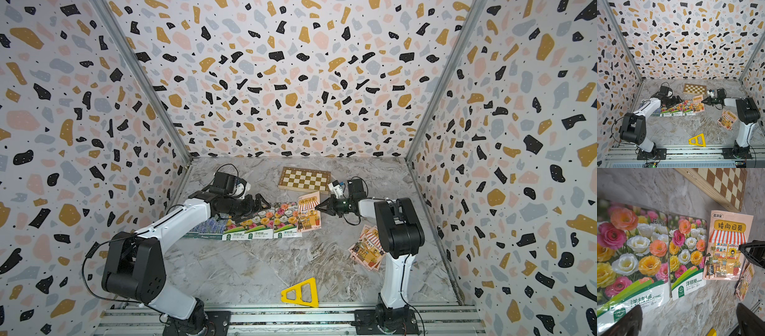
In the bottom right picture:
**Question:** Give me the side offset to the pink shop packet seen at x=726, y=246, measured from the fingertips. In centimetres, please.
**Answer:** 10 centimeters to the right

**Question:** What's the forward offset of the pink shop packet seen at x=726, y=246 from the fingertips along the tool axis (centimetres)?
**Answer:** ~17 centimeters

